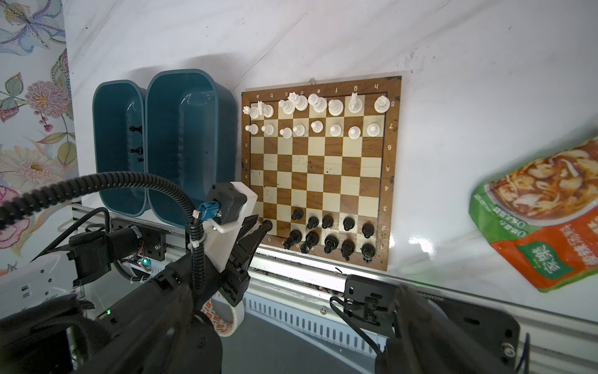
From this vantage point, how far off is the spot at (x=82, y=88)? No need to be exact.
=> 56 cm.
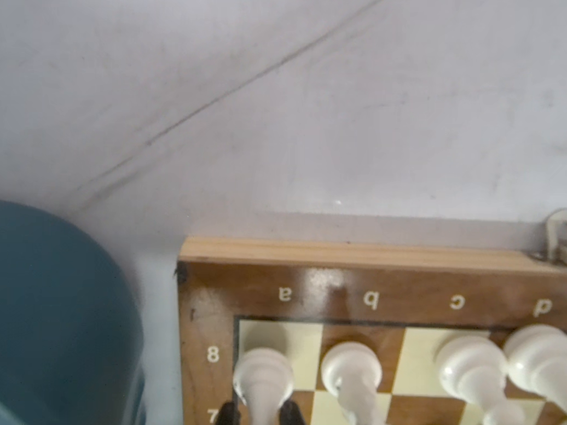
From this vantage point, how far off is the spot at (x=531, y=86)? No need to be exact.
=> 11 cm.
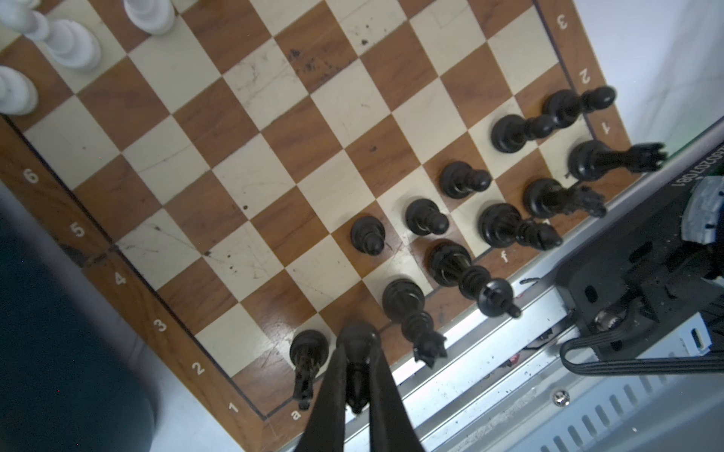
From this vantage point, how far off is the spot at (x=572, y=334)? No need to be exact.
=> 16 cm.
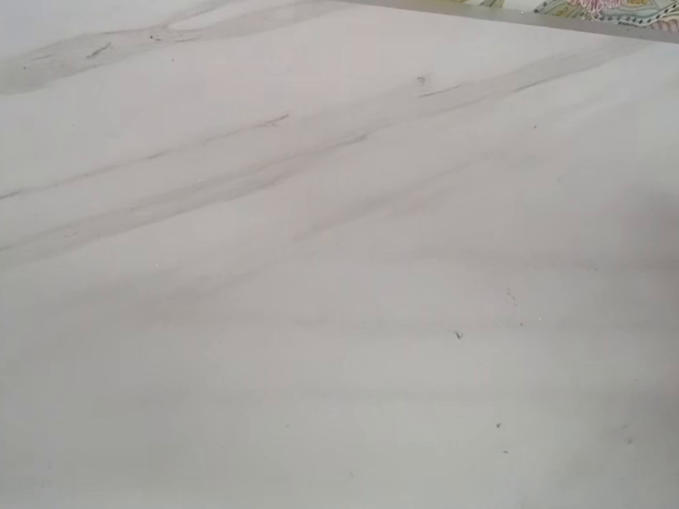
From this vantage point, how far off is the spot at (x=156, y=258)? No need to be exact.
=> 34 cm.
